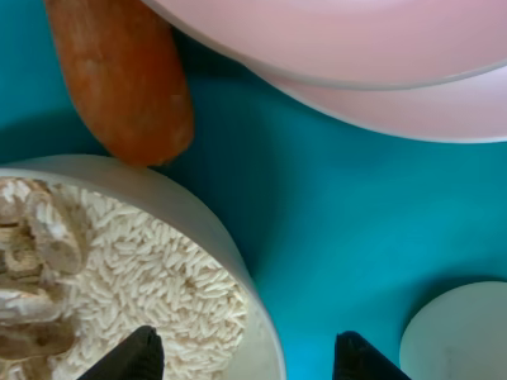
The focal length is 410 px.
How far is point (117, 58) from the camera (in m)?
0.090
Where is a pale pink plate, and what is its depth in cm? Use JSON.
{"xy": [365, 31], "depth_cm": 8.9}
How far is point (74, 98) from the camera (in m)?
0.098
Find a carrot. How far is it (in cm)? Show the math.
Location: (119, 63)
Edge pixels: (65, 79), (174, 45)
Apparent size = √((174 − 65)² + (79 − 45)²) = 114 px
True size ≈ 2.6 cm
Depth = focal length × true size / apparent size = 410 × 2.6 / 114 = 9.4 cm
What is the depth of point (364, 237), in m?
0.141
